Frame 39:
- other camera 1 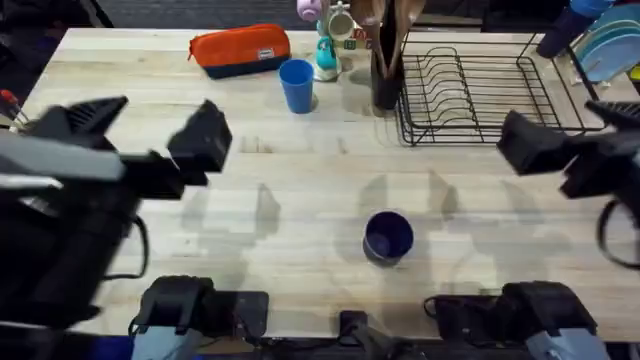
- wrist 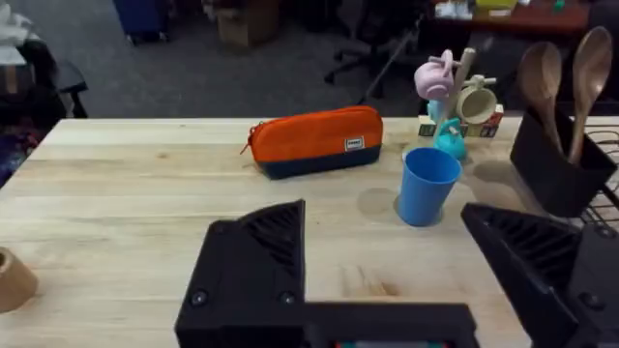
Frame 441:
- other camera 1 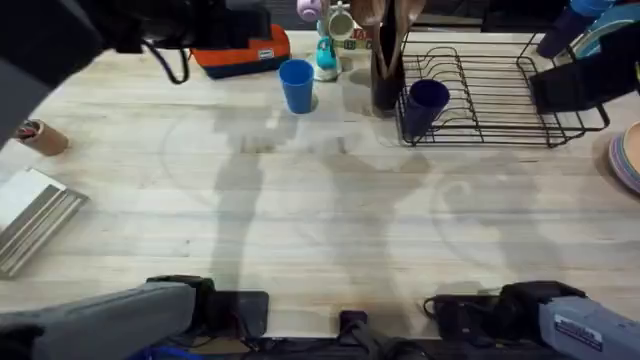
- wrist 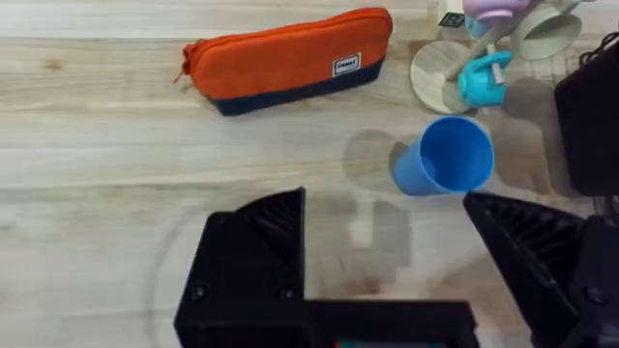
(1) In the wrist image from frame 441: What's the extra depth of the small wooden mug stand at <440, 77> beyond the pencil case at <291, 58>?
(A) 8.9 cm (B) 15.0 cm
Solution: (A) 8.9 cm
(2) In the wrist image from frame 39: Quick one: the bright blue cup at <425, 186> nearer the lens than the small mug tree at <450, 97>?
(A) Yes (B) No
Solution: (A) Yes
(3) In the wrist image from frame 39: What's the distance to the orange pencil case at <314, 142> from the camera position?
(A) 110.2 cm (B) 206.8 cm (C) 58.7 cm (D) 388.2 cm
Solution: (C) 58.7 cm
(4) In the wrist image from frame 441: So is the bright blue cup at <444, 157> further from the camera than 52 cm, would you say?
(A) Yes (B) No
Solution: (B) No
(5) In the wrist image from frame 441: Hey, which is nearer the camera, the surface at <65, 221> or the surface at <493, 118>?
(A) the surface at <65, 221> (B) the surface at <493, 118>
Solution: (A) the surface at <65, 221>
